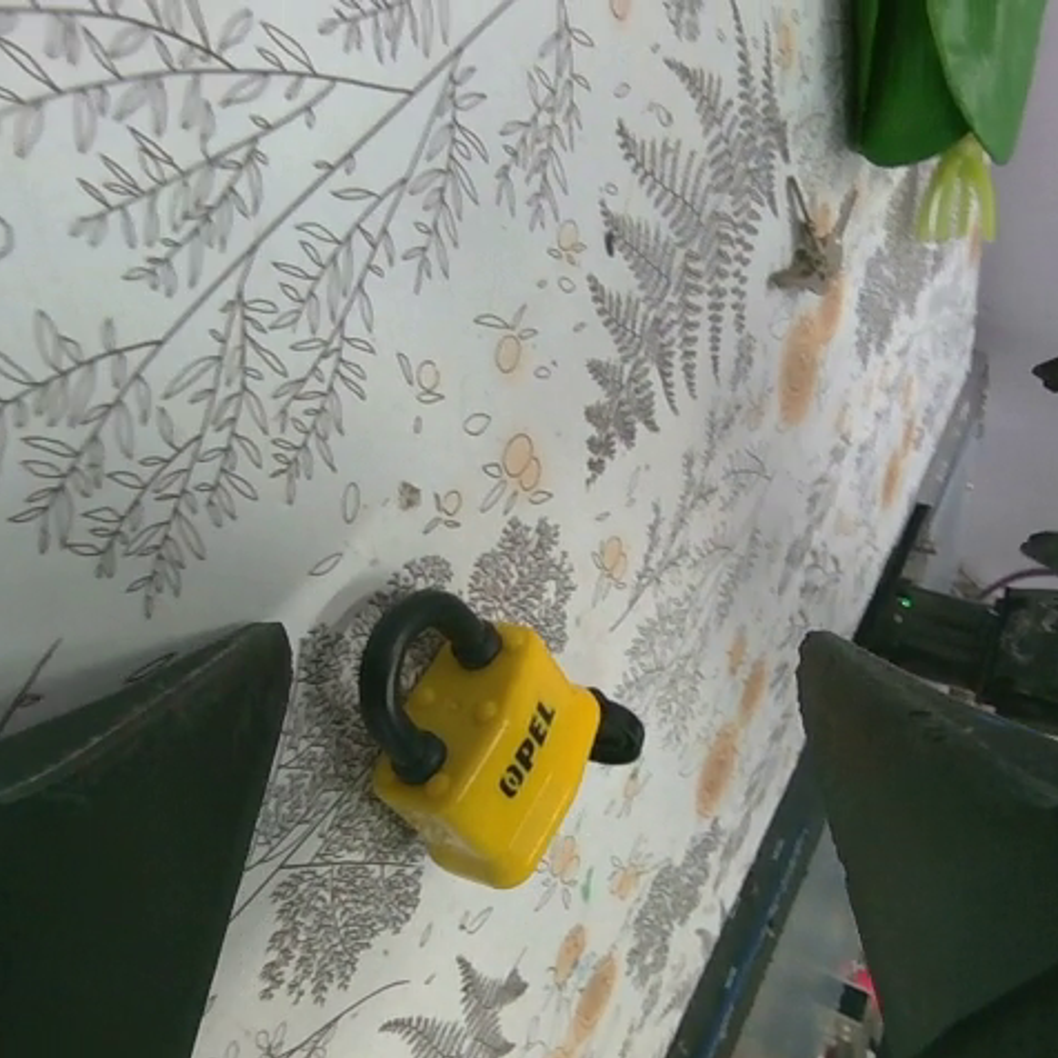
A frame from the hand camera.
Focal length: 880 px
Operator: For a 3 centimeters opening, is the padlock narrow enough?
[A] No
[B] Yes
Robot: A
